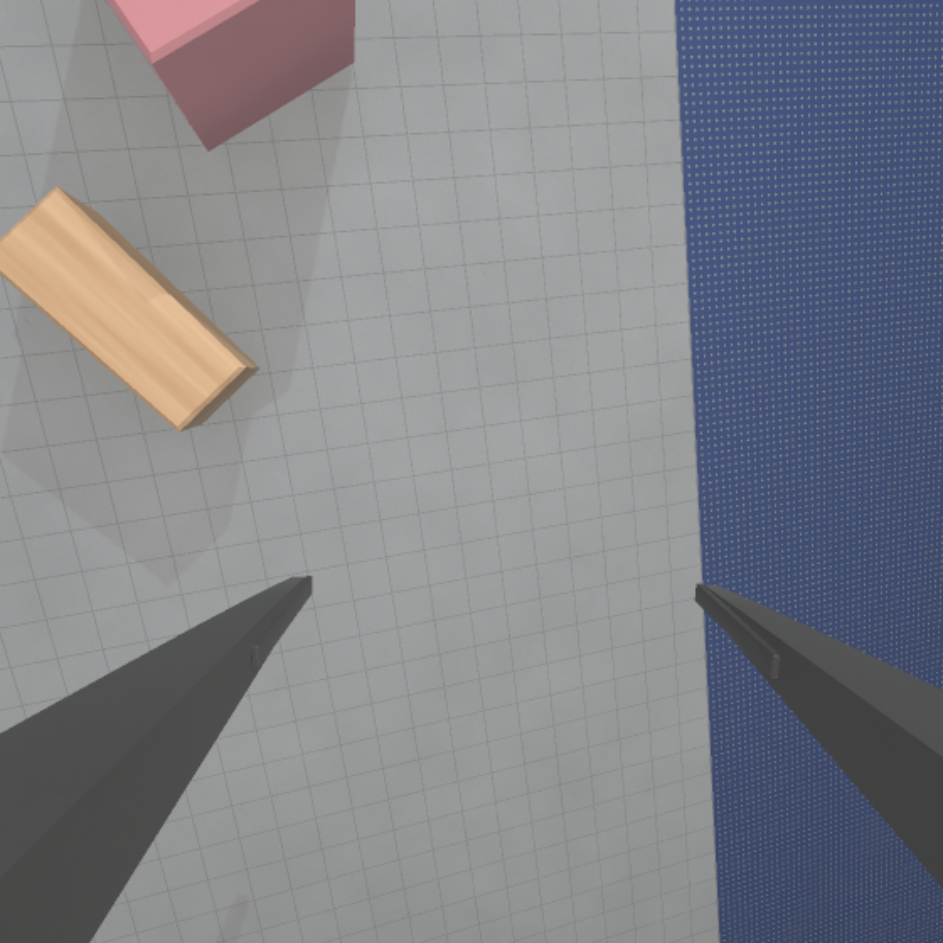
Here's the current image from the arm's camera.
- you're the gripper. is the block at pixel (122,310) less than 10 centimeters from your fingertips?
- No
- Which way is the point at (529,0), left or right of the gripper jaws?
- Right.
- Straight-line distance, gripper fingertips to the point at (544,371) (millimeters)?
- That's about 108 millimeters.
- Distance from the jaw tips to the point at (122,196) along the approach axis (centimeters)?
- 6.2 centimeters in the pointing direction.
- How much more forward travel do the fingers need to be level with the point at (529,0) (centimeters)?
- Still 8.9 centimeters.
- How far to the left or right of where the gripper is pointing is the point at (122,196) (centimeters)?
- Best guess: 12.3 centimeters to the left.
